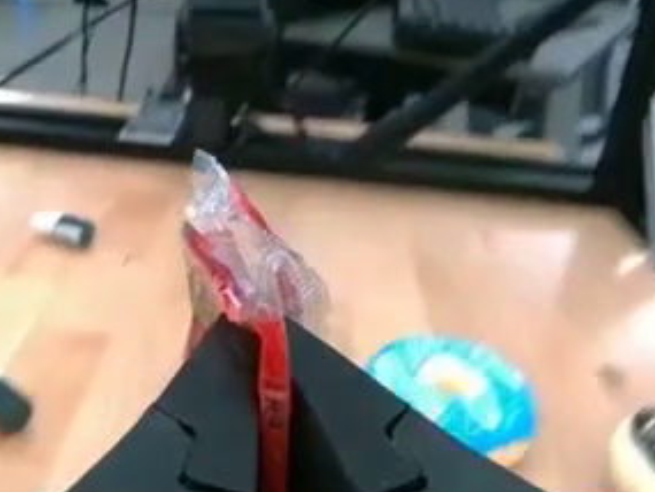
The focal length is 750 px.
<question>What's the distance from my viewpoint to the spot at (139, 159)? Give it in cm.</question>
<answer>Approximately 67.2 cm</answer>
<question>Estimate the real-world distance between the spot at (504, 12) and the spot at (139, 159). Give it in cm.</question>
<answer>Approximately 58.2 cm</answer>
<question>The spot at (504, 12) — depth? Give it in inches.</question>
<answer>Approximately 40.4 in</answer>
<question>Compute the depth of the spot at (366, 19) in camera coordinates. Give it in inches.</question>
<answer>Approximately 41.1 in</answer>
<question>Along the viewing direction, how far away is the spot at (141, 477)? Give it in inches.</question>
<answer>Approximately 2.4 in</answer>
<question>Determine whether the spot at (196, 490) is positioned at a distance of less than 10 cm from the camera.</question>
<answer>Yes</answer>
